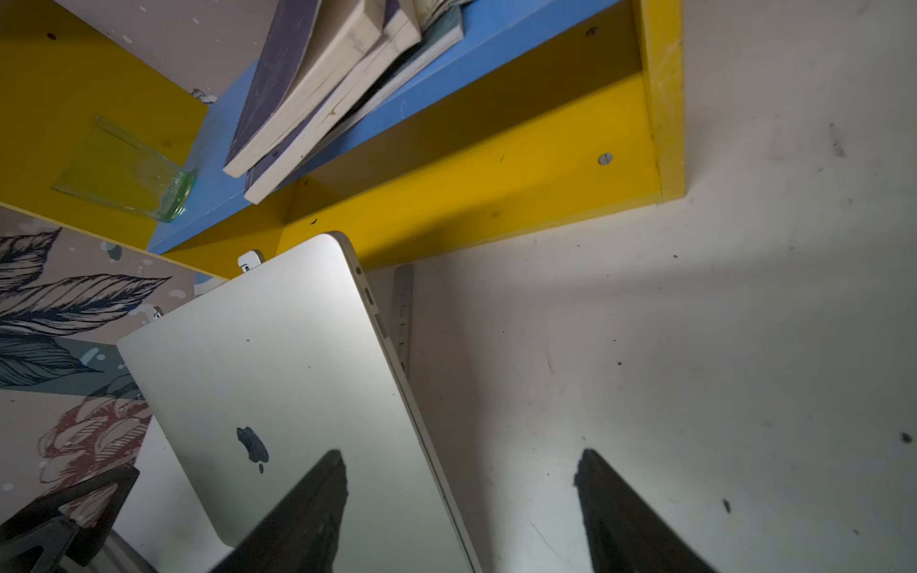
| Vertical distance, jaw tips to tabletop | 128 millimetres |
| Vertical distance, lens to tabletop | 218 millimetres |
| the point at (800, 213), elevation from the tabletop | 0 millimetres |
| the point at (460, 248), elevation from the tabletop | 0 millimetres |
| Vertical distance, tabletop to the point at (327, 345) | 114 millimetres |
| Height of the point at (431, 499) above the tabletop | 54 millimetres |
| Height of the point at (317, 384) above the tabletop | 102 millimetres |
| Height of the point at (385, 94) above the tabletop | 146 millimetres |
